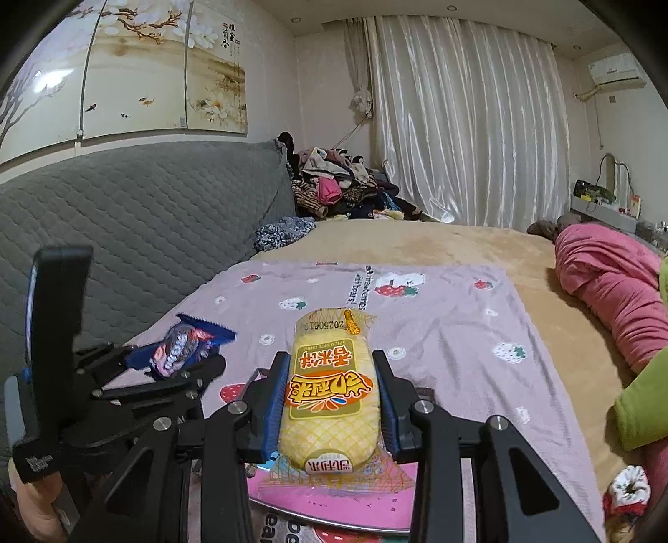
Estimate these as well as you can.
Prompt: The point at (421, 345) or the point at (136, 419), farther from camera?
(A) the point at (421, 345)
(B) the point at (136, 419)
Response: (A) the point at (421, 345)

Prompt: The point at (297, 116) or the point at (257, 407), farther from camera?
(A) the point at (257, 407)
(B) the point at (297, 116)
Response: (B) the point at (297, 116)

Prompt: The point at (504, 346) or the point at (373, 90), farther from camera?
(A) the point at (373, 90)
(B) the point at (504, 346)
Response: (A) the point at (373, 90)

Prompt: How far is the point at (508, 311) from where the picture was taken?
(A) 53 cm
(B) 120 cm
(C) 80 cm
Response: (A) 53 cm

